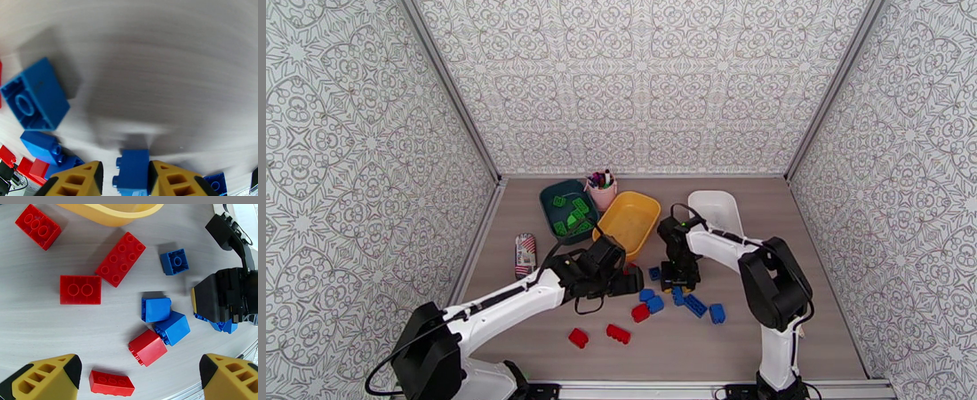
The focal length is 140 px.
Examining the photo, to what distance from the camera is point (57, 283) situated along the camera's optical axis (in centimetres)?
16.0

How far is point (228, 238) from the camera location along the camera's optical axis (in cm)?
13.3

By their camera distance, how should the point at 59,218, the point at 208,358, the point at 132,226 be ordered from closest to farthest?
the point at 208,358 → the point at 59,218 → the point at 132,226

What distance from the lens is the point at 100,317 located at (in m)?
0.185

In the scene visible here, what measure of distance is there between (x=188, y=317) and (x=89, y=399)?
0.229 meters

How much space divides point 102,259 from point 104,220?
0.052 metres

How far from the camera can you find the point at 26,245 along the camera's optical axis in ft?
0.445

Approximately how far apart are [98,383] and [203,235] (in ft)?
0.998

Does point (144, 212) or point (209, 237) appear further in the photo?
point (209, 237)

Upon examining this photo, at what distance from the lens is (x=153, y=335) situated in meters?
0.190

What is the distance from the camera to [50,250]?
0.150m

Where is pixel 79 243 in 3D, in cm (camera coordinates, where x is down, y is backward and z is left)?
(-7.2, -16.1, 6.4)

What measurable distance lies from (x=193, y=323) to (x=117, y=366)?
0.155 m

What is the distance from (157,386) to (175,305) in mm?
160

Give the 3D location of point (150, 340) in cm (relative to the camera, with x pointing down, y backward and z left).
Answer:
(5.1, -18.6, -2.9)

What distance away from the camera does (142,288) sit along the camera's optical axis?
0.650ft

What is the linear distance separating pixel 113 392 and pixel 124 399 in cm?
7.1

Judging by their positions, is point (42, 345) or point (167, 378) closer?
point (42, 345)

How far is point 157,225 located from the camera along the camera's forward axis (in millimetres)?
191

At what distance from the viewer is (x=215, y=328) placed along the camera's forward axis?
0.847 feet

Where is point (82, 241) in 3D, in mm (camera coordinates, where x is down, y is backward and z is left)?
(-75, -162, 60)

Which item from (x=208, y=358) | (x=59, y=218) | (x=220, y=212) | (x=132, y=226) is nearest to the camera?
(x=208, y=358)

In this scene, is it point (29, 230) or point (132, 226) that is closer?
point (29, 230)
